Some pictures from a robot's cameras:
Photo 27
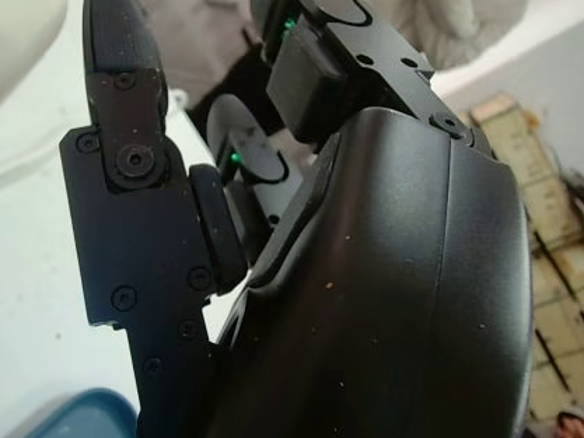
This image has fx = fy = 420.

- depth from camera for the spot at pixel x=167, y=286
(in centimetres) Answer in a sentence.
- By my estimate, the spot at pixel x=167, y=286 is 6.9 centimetres from the camera.
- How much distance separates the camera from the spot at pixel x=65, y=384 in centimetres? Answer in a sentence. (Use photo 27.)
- The image puts the spot at pixel x=65, y=384 at a depth of 23.2 centimetres.
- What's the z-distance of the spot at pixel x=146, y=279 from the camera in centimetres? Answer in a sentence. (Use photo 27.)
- The spot at pixel x=146, y=279 is at a depth of 6.9 centimetres.
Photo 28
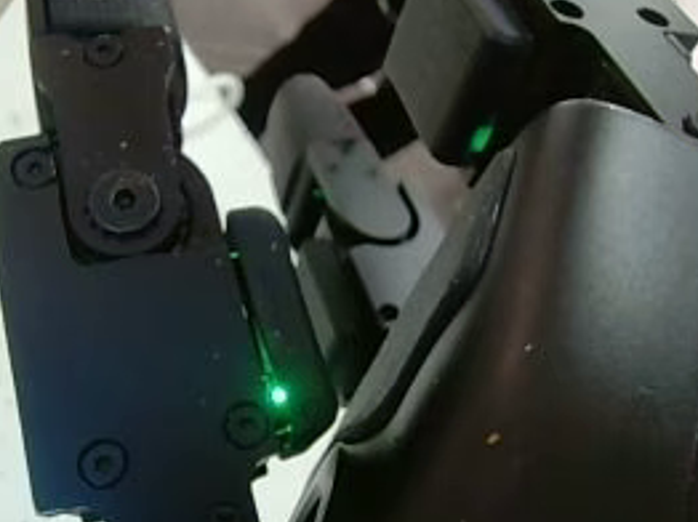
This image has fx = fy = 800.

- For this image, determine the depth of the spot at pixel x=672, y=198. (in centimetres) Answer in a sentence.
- The spot at pixel x=672, y=198 lies at roughly 7.0 centimetres from the camera.
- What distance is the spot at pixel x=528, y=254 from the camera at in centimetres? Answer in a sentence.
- The spot at pixel x=528, y=254 sits 6.4 centimetres from the camera.
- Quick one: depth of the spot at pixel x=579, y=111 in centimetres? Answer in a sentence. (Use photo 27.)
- The estimated depth of the spot at pixel x=579, y=111 from the camera is 272.6 centimetres.
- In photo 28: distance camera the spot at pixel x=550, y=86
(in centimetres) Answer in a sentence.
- By my estimate, the spot at pixel x=550, y=86 is 9.7 centimetres from the camera.
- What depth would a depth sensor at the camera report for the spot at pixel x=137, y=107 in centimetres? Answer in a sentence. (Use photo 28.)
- The camera is separated from the spot at pixel x=137, y=107 by 8.1 centimetres.
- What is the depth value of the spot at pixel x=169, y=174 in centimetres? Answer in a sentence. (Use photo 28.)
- The spot at pixel x=169, y=174 sits 7.9 centimetres from the camera.
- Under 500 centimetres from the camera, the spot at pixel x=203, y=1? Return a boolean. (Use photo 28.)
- true
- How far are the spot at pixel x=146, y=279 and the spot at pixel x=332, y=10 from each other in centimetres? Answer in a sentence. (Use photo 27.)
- From the spot at pixel x=146, y=279 to the spot at pixel x=332, y=10 it is 7.7 centimetres.
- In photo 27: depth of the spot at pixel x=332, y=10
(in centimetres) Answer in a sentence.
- The z-distance from the camera to the spot at pixel x=332, y=10 is 10.2 centimetres.
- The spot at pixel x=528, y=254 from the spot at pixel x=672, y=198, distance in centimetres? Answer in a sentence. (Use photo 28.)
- The Euclidean distance from the spot at pixel x=528, y=254 to the spot at pixel x=672, y=198 measures 1.5 centimetres.
